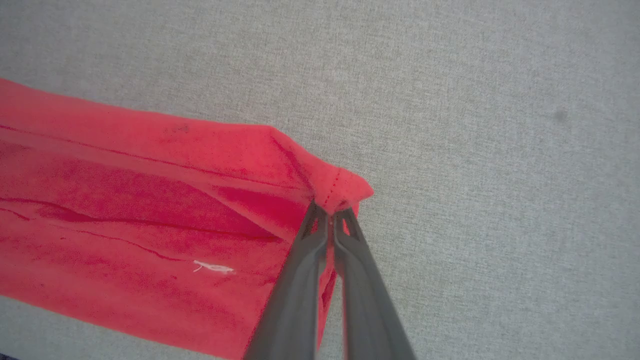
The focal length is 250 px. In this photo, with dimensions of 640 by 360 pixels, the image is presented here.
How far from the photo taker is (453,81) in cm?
17.7

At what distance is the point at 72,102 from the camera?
156 millimetres

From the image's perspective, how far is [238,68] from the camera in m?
0.17

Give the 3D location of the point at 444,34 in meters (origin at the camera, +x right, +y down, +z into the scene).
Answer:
(0.094, -0.109, 0.183)

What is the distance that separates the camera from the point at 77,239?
152 mm

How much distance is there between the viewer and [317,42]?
0.588ft

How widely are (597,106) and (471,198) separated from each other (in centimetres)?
13.2

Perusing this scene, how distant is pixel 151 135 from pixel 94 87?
0.08 meters

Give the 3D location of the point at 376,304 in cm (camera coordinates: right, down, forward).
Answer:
(1.4, 3.2, 6.2)

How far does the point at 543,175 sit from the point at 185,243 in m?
0.25

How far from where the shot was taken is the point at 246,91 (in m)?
0.17

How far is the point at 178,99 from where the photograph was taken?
0.561 feet

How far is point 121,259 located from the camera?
0.497 feet

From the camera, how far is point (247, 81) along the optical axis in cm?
17.3

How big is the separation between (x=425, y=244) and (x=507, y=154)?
0.09 meters

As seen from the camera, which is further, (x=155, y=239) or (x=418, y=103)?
(x=418, y=103)

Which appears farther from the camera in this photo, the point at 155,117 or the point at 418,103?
the point at 418,103

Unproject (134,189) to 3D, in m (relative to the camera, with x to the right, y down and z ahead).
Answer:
(-0.119, 0.007, 0.154)

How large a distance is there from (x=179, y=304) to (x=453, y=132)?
0.707 ft

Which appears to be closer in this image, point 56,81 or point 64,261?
point 64,261

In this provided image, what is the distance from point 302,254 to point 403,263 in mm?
114
